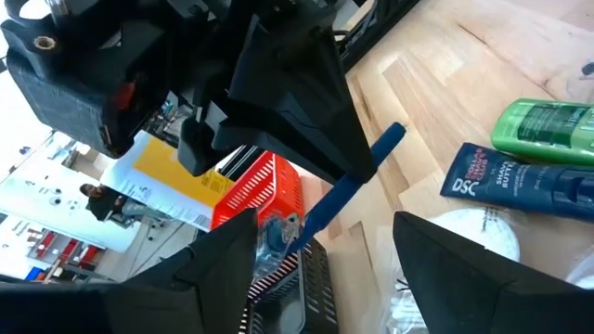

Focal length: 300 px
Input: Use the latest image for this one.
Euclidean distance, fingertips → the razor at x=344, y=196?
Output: ~30 mm
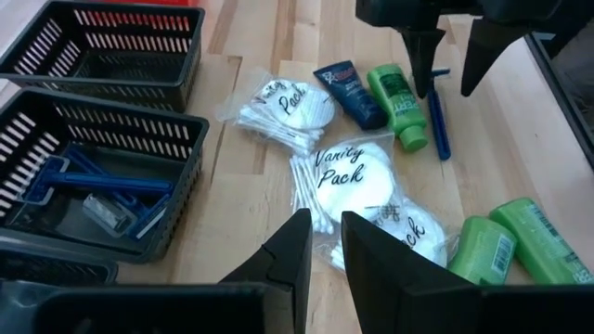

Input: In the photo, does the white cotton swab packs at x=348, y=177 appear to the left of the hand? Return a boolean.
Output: false
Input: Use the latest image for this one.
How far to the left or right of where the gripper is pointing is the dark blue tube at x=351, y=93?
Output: 41 mm right
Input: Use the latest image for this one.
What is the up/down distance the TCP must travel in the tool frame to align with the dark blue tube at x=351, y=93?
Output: 25 mm up
